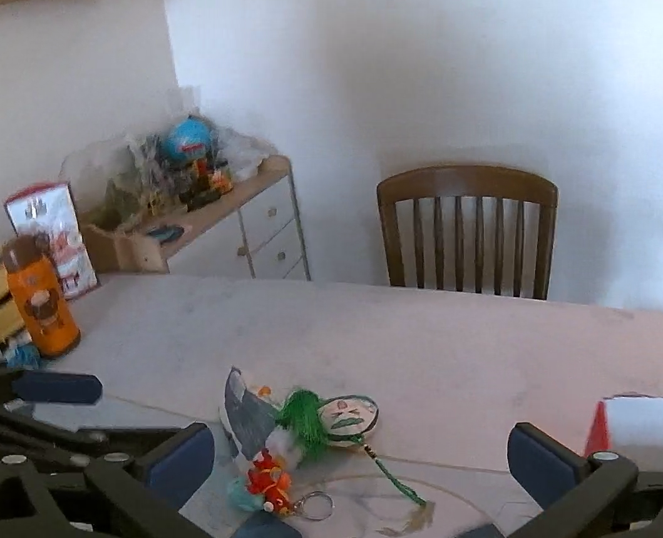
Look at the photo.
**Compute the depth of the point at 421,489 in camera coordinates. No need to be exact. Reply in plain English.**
The point at 421,489 is at a depth of 355 mm.

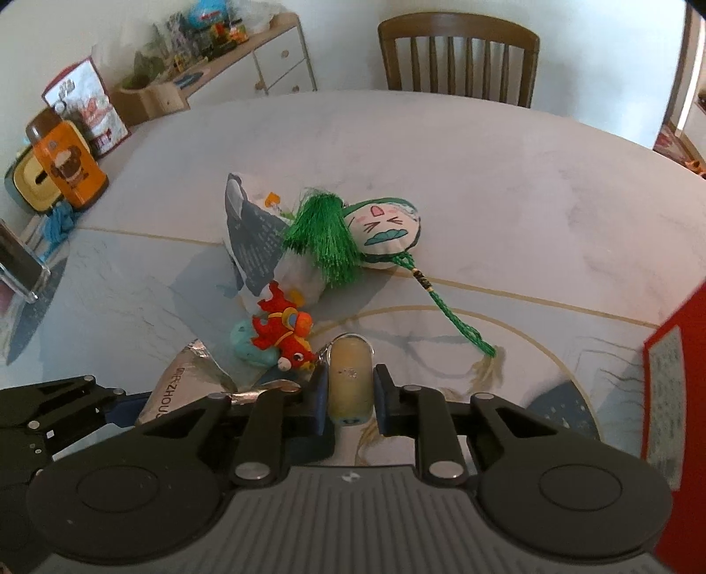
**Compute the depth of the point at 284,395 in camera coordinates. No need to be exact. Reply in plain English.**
The point at 284,395 is at a depth of 94 mm.

